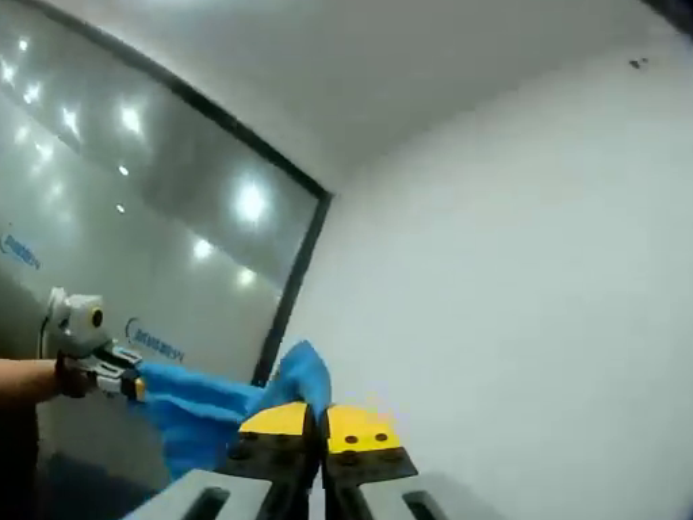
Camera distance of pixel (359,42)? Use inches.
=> Pixel (359,42) sits about 34.9 in away.
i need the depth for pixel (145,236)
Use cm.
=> Roughly 87.5 cm from the viewpoint.
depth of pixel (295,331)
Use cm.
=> Pixel (295,331) sits about 112.1 cm away.
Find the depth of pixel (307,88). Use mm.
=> I'd say 1090 mm.
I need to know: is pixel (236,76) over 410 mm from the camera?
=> Yes
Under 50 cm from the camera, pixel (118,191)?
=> No
